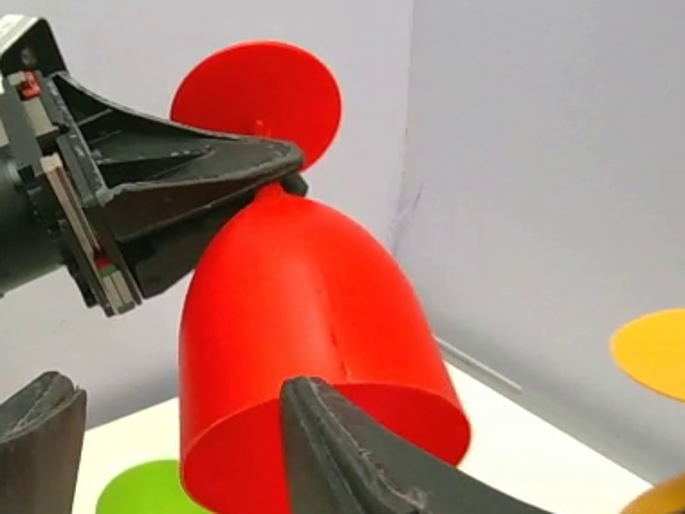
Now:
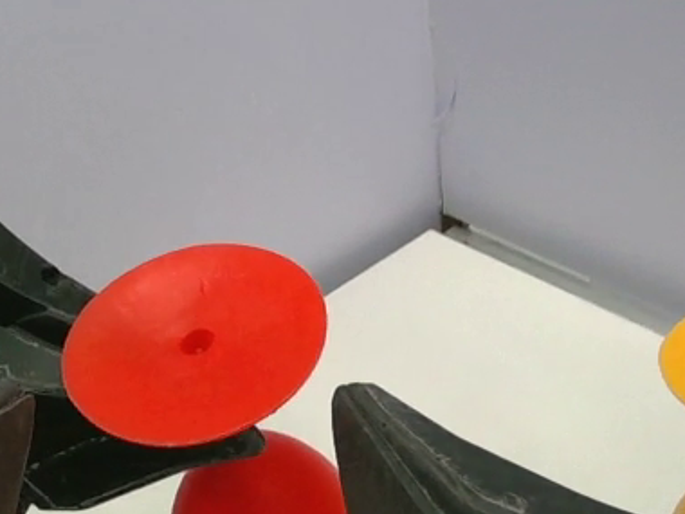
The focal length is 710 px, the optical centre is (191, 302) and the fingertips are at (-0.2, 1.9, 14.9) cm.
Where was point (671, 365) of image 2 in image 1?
[618, 350]
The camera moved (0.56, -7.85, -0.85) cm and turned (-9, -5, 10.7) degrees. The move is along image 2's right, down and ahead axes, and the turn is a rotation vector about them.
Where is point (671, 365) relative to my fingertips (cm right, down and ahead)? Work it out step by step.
In image 1: (618, 350)
Lens distortion: small
With the camera's turn undone = (618, 350) rotated by (9, 5, -10.7) degrees = (703, 146)
Shift in y = 146 − 365 = -219 px
Pixels from centre = 146 − 302 = -156 px
Depth = (focal length × move down − pixels from centre × move ahead) ÷ shift = (710 × (-7.85) − (-156) × (-0.85)) ÷ (-219) = (-5573.5 − 132.6) ÷ (-219) = -5706.1 ÷ (-219) = 26.1 cm
Right of the camera ≈ 17.9 cm
Down from the camera ≈ 2.3 cm
From the fingertips = (right, down, depth) − fingertips = (17.9, 2.3, 26.1) − (-0.2, 1.9, 14.9) = (18.1, 0.4, 11.2) cm
Would closing now pinch that exact spot? no
